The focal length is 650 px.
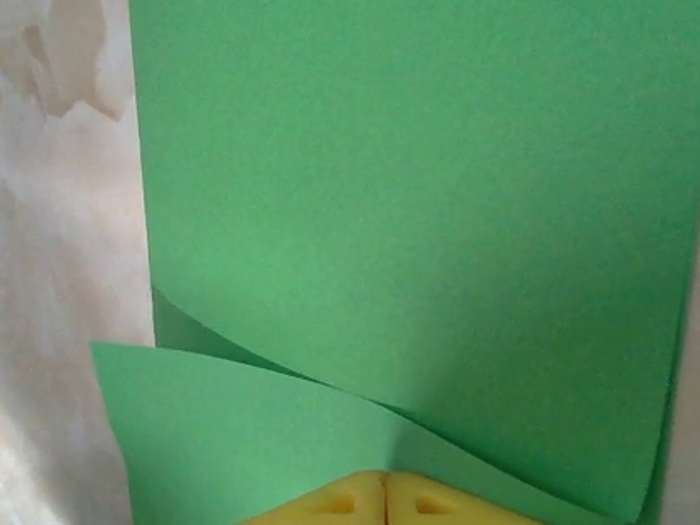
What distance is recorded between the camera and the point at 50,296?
17.1 cm

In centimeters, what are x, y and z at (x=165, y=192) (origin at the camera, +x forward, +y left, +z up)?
(12.3, 3.4, 1.3)

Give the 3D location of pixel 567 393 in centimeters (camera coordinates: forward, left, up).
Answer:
(7.2, -2.4, -1.5)

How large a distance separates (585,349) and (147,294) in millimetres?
94

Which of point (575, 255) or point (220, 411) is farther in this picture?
point (220, 411)

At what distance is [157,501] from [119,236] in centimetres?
6.0

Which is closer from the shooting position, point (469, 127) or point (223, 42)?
point (469, 127)

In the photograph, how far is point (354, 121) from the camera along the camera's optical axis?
87 mm

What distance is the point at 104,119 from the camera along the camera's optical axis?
135mm

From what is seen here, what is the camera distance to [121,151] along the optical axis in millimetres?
133

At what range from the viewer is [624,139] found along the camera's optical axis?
0.06 meters

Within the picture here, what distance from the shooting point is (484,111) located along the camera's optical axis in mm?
73

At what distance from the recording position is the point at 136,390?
145mm

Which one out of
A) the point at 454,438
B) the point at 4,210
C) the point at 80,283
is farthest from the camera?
the point at 4,210

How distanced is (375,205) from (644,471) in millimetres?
45

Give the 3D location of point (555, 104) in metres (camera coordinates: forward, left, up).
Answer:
(0.067, -0.022, 0.017)

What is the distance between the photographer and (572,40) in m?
0.07

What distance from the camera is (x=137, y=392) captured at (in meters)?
0.14

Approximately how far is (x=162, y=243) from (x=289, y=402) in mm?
42

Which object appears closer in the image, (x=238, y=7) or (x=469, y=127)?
(x=469, y=127)

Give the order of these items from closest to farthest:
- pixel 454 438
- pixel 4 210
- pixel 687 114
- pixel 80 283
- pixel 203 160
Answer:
pixel 687 114 < pixel 454 438 < pixel 203 160 < pixel 80 283 < pixel 4 210

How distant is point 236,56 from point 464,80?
0.04 meters

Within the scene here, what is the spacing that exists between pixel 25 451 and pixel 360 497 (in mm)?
166
